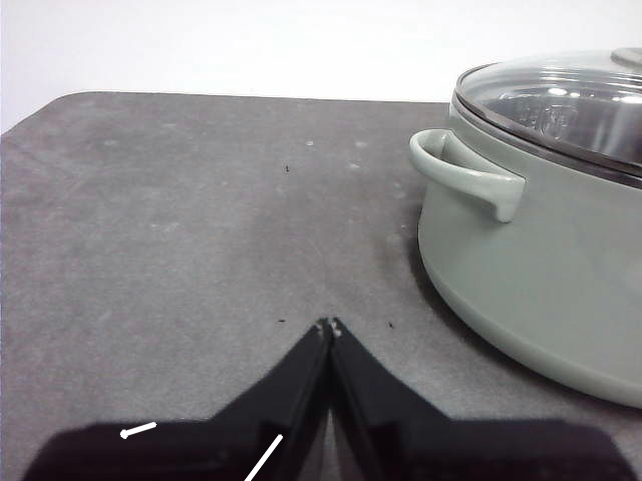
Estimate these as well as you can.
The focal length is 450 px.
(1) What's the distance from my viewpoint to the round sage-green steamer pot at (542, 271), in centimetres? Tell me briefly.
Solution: Close to 22.4 centimetres.
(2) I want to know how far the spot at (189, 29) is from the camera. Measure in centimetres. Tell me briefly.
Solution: Close to 68.5 centimetres.
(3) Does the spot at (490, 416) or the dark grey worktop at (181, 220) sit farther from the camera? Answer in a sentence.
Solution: My answer is the dark grey worktop at (181, 220).
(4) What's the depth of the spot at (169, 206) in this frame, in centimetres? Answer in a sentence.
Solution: I'd estimate 41.9 centimetres.
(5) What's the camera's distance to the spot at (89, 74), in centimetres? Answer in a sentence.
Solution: The spot at (89, 74) sits about 70.2 centimetres away.
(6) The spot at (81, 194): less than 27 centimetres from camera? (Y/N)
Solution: N
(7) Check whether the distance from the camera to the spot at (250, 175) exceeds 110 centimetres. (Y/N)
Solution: N
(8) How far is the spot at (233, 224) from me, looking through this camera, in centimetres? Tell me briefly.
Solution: 39.7 centimetres or so.
